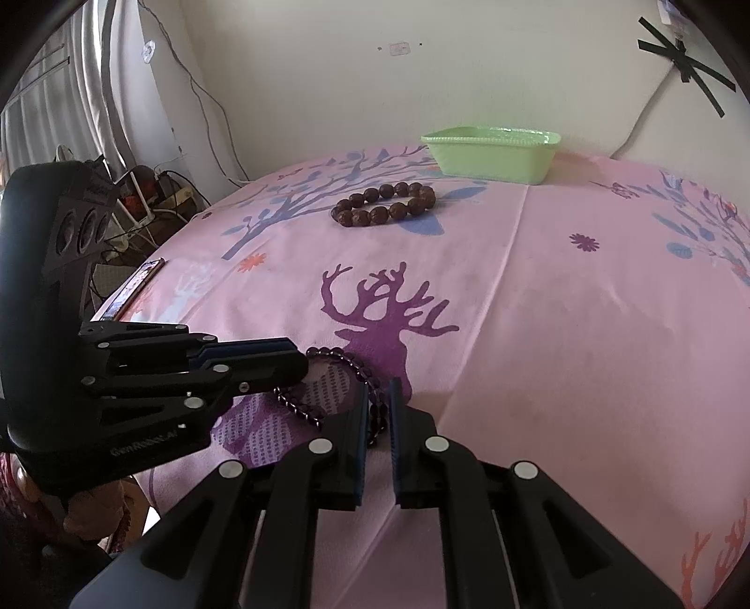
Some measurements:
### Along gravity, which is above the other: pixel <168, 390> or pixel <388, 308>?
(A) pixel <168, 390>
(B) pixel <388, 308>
A

